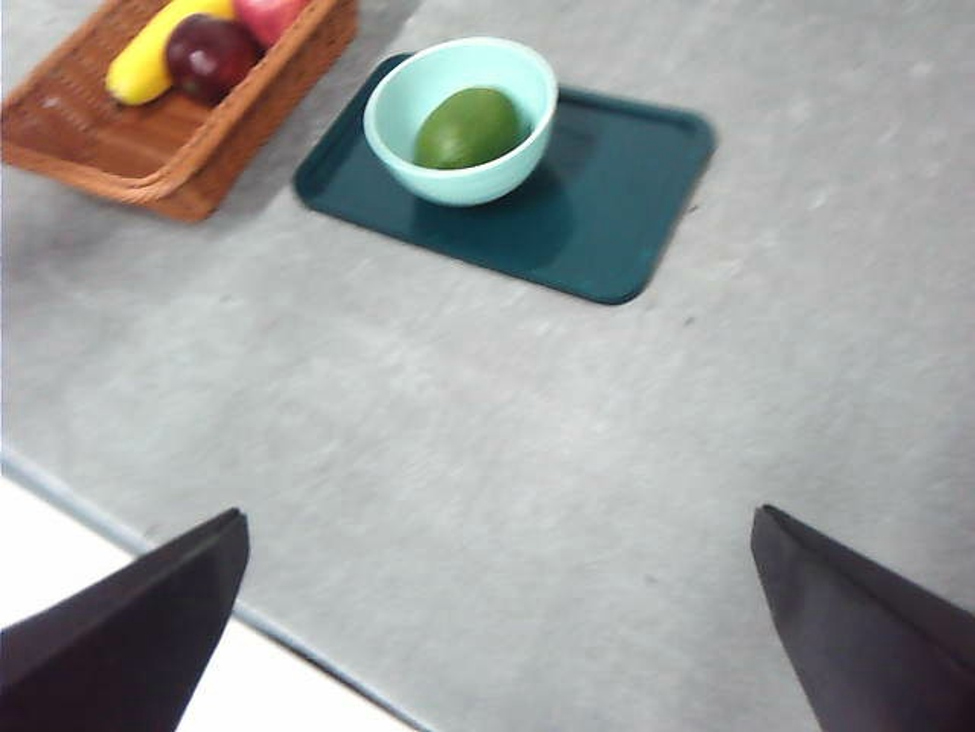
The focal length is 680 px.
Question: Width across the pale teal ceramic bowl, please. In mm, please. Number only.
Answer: 117

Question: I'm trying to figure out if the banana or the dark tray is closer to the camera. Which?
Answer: dark tray

